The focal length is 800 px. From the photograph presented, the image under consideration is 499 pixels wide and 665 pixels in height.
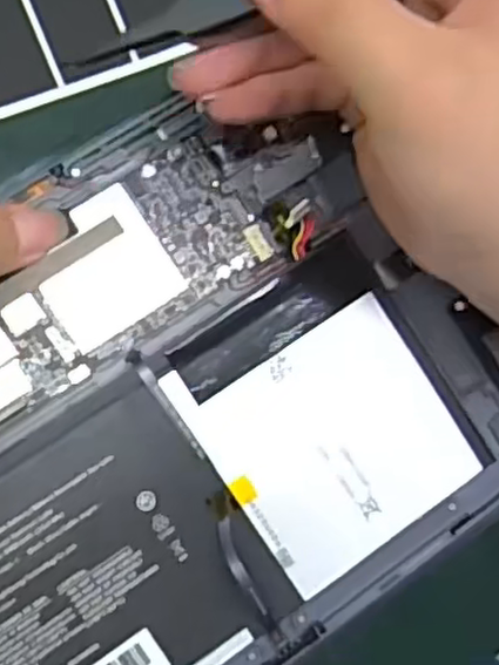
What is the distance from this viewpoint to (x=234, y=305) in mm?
253

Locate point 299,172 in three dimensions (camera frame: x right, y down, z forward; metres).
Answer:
(0.016, -0.050, 0.262)

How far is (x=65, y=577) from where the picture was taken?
0.762ft

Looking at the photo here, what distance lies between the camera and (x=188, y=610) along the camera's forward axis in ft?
0.786

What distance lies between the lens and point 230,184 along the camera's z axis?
25.7cm

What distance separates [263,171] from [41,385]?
9.7cm

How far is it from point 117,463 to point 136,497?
1.2 cm

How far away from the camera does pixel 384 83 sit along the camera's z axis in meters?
0.192

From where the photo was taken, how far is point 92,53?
276 mm

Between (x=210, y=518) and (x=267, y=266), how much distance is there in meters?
0.081

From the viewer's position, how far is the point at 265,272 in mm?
256

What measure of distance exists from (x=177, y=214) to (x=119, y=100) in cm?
5.3

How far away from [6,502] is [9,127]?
0.413 ft

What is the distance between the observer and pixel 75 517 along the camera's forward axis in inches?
9.24

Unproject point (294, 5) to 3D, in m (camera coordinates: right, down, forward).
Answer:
(0.010, -0.076, 0.193)

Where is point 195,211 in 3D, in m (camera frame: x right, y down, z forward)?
(-0.017, -0.037, 0.254)

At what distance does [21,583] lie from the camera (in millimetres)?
230
